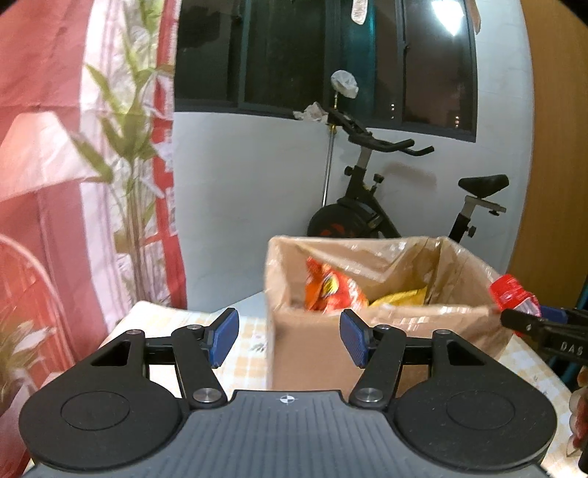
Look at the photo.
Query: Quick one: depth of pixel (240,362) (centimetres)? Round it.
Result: Looks like 43 cm.
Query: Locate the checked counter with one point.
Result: (250,353)
